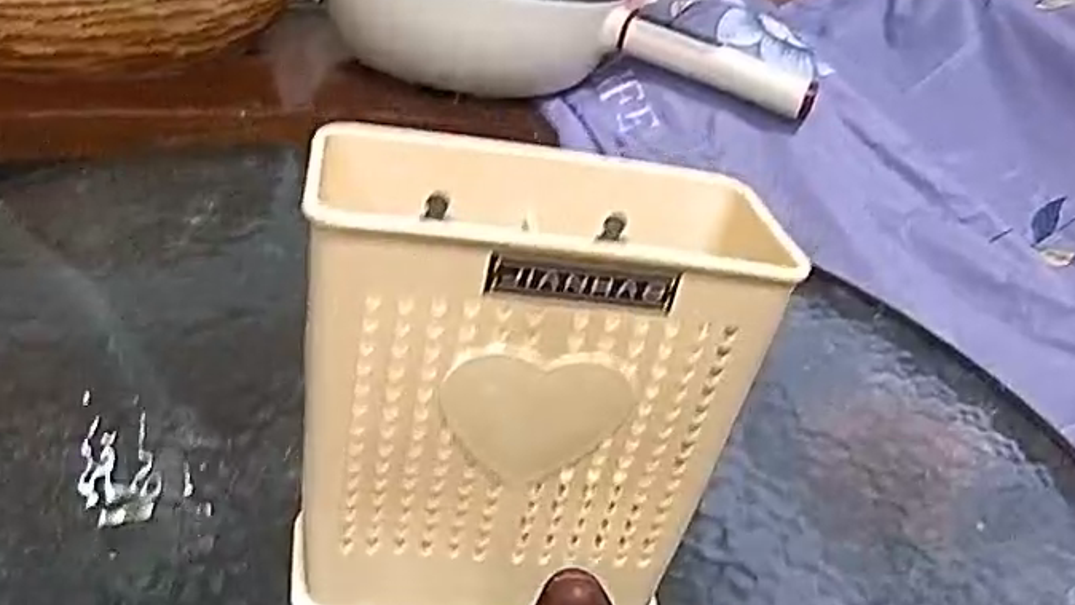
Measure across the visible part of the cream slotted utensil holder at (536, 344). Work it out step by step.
True span ≈ 13.3 cm
Opposite edges: (305, 377), (748, 392)
Span in pixels = sqrt((748 - 305)^2 + (392 - 377)^2) = 443 px
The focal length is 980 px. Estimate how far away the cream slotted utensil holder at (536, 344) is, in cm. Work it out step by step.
Distance = focal length * true span / span in pixels = 980 * 13.3 / 443 = 29.4 cm
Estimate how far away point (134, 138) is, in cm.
67.2
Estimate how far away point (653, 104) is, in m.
0.853
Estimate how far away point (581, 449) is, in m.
0.300
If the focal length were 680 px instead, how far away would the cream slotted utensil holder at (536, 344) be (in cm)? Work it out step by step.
Distance = focal length * true span / span in pixels = 680 * 13.3 / 443 = 20.4 cm
